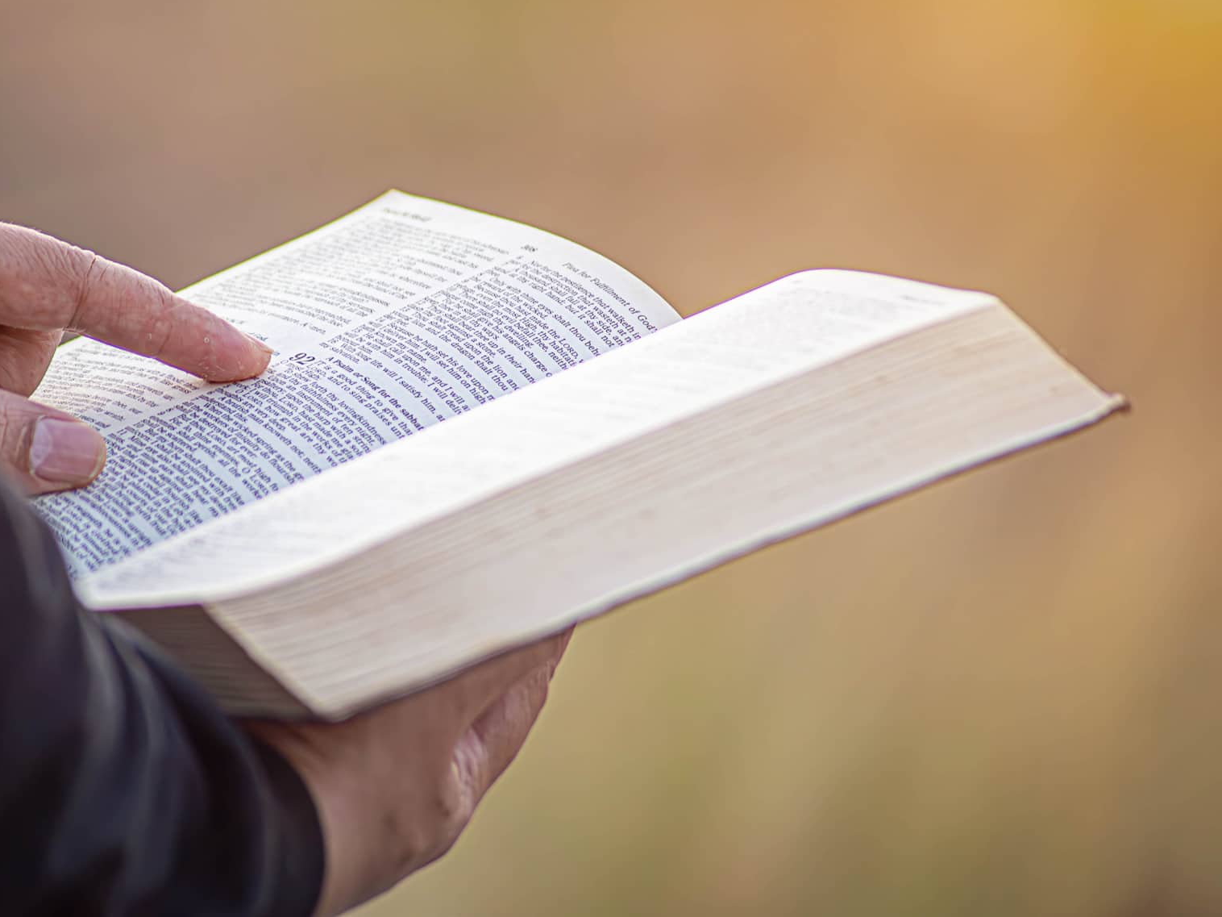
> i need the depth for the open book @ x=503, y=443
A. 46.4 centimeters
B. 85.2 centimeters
A
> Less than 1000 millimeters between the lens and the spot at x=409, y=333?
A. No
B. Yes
B
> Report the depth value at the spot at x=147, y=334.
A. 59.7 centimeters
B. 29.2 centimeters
A
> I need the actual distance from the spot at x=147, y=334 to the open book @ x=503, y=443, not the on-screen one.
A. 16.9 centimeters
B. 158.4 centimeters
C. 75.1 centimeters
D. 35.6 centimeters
A
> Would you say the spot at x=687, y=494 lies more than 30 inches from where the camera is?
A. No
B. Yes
A
